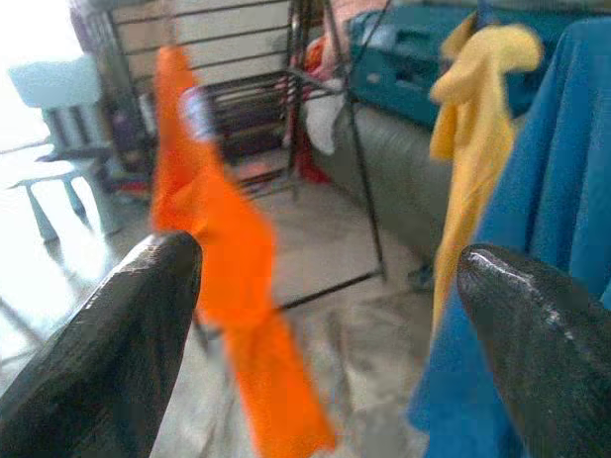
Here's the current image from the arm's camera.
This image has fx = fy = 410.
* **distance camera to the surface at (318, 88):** 42.5 inches
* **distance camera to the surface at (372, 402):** 33.8 inches
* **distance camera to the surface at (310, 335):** 39.5 inches
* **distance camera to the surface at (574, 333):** 2.4 inches
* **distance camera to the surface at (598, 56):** 10.9 inches
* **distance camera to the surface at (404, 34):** 36.6 inches
